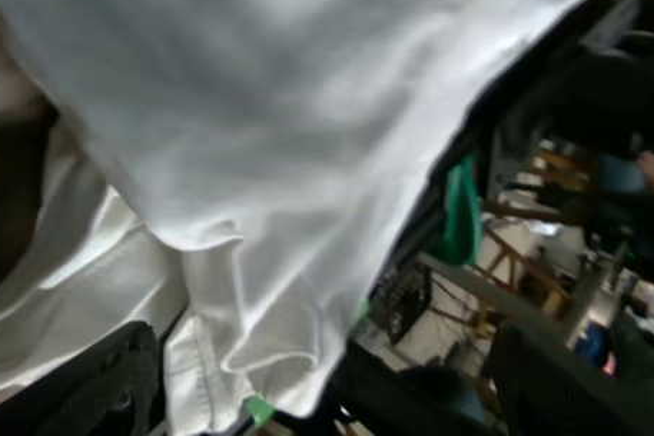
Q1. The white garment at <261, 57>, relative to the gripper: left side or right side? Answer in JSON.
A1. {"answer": "left"}

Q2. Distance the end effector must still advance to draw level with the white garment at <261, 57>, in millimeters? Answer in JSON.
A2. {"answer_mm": 46}

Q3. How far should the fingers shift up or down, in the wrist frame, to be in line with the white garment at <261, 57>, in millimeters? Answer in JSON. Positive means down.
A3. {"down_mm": -49}

